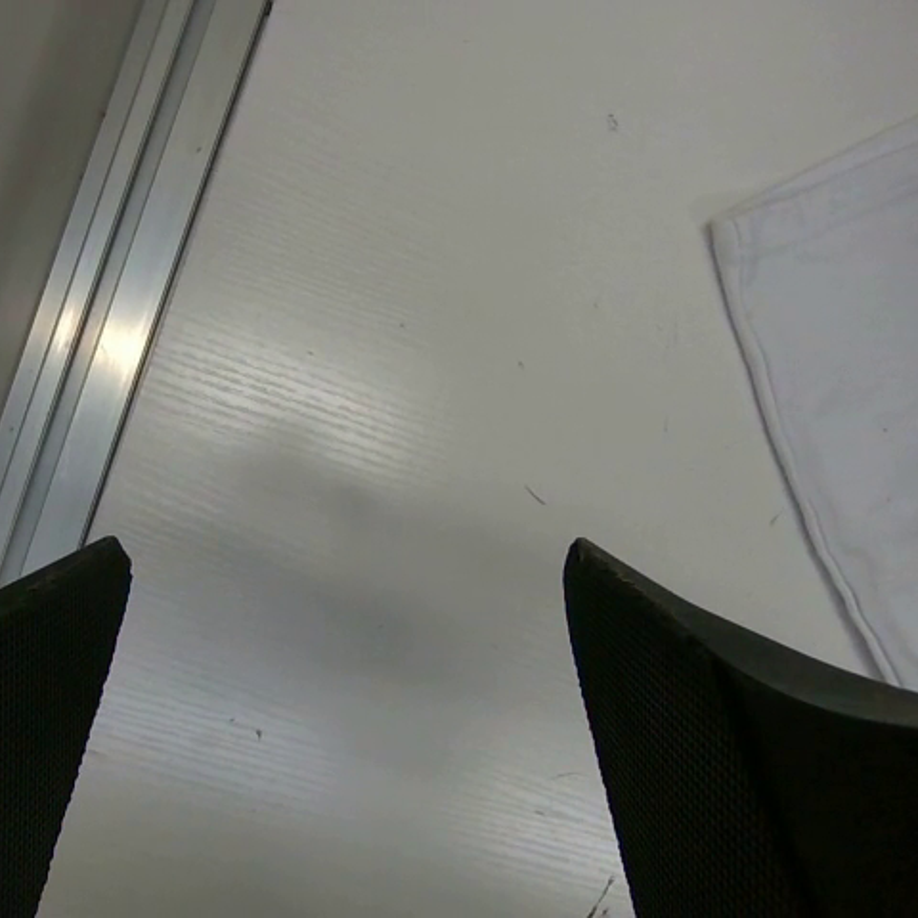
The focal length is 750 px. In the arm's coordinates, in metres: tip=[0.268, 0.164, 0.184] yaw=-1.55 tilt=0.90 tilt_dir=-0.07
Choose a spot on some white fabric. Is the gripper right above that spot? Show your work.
White fabric: at (850, 266)
Spot straight below the gripper: (313, 509)
Gap right in the image ≈ 0.247 m
Gap up in the image ≈ 0.112 m
Image right, in the arm's axes = (cos(yaw), sin(yaw)) = (cos(-1.55), sin(-1.55)) = (0.021, -1.000)
Image up, in the arm's axes = (-sin(yaw), cos(yaw)) = (1.000, 0.021)
Move = gap right * image right + gap up * image up = 0.247 * (0.021, -1.000) + 0.112 * (1.000, 0.021) = (0.117, -0.245) m
Target = tip + move = (0.268, 0.164) + (0.117, -0.245) = (0.385, -0.081) m
Distance to move = sqrt(0.117^2 + (-0.245)^2) = 0.272 m
Lined up (within 0.02 m)? 0.272 >= 0.02, so no
